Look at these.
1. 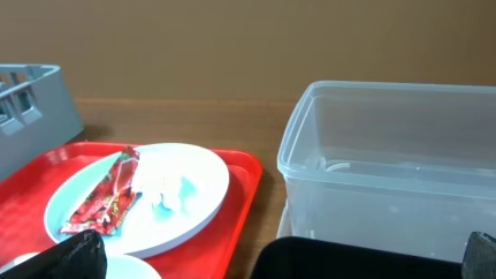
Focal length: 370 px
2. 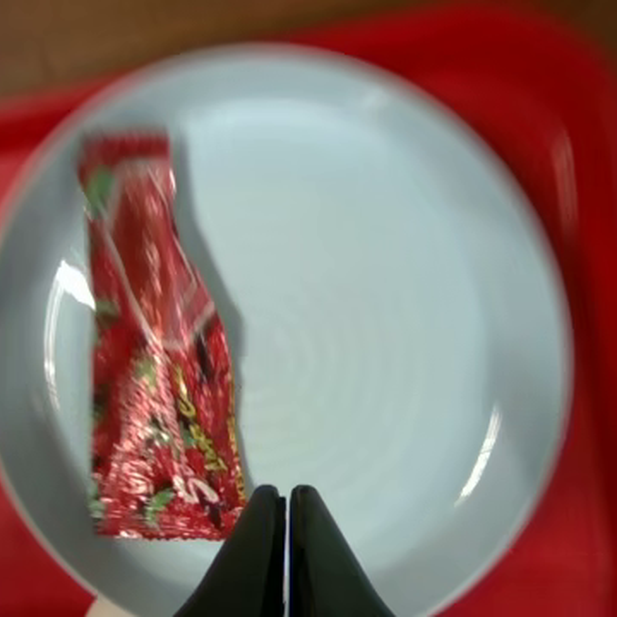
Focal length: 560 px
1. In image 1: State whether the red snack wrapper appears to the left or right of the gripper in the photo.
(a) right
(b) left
b
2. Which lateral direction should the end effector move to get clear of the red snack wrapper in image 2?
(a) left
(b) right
b
